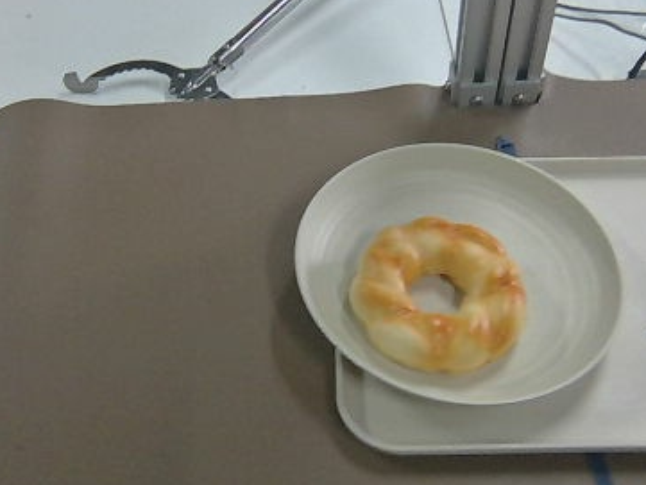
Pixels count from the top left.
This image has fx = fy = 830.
Prompt: Hey, which is nearer the camera, the surface at column 466, row 294 or the surface at column 174, row 31?
Response: surface at column 466, row 294

Prompt: For this image, determine the depth of the surface at column 462, row 22. [centimetres] Roughly is fine. Number only.
Response: 59

Prompt: What is the direct line distance between the surface at column 555, row 110 and the surface at column 462, row 22? [centimetres] Roughly is fine. Number only.
Response: 11

Prompt: Looking from the camera, how much further away is the surface at column 88, row 233 than the surface at column 401, row 364? [centimetres] Roughly is fine. Number only.
Response: 10

Prompt: Determine the additional camera distance of the surface at column 555, row 110 over the surface at column 45, row 484. [centimetres] Roughly is fine. Number only.
Response: 18

